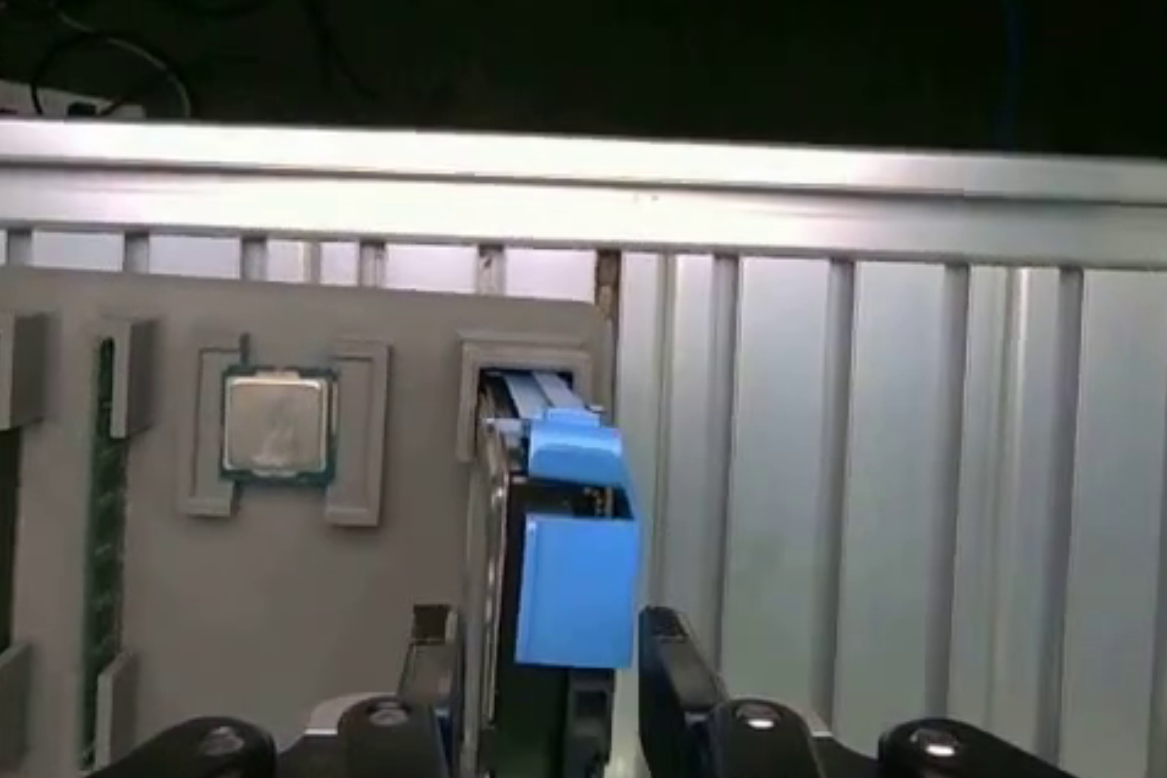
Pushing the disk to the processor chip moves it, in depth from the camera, farther
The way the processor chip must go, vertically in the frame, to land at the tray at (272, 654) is down.
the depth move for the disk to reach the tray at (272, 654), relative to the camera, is farther
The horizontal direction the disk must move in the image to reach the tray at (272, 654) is left.
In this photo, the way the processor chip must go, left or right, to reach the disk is right.
